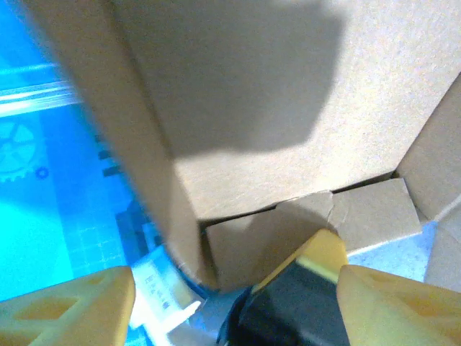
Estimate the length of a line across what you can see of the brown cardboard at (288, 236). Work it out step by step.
Physical size ≈ 13.7 cm
Edges: (214, 259), (411, 200)
Apparent size = √((411 − 214)² + (259 − 200)²) = 206 px
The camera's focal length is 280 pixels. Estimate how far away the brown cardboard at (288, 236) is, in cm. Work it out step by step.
Depth = focal length × physical size / apparent size = 280 × 13.7 / 206 = 18.6 cm
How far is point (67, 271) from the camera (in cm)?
59.8
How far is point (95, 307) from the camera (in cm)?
7.0
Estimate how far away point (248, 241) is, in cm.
17.5
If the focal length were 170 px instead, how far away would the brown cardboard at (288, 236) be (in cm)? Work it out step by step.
Depth = focal length × physical size / apparent size = 170 × 13.7 / 206 = 11.3 cm
